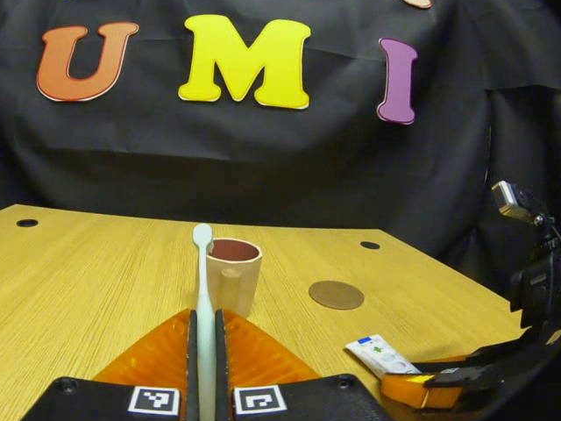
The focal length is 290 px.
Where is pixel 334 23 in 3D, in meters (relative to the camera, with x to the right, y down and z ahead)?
(0.214, -0.632, 0.673)

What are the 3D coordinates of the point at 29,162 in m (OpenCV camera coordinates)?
(-0.652, -0.143, 0.510)

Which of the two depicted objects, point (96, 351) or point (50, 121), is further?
point (50, 121)

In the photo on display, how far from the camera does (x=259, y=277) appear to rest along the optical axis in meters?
0.45

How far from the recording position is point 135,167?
61.0cm

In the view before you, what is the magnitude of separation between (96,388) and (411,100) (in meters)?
0.97

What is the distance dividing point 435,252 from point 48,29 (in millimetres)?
1481

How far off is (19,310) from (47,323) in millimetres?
49

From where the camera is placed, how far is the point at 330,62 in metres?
0.69

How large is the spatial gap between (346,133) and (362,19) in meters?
0.47

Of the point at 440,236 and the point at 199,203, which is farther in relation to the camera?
the point at 440,236

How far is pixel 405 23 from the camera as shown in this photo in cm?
73.5

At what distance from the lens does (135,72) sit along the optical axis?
1.837ft

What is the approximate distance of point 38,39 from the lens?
42.8 centimetres

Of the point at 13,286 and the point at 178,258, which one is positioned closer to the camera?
the point at 13,286

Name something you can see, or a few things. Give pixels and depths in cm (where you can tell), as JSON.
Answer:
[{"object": "wooden desktop", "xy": [17, 296], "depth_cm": 21.9}, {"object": "pale toothbrush", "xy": [202, 270]}, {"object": "toothpaste", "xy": [382, 354], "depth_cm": 27.0}, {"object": "coaster", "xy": [337, 296], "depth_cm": 41.9}, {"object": "cabled mount", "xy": [539, 276]}]

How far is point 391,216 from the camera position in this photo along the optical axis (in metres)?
0.83

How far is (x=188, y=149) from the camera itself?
2.076 ft
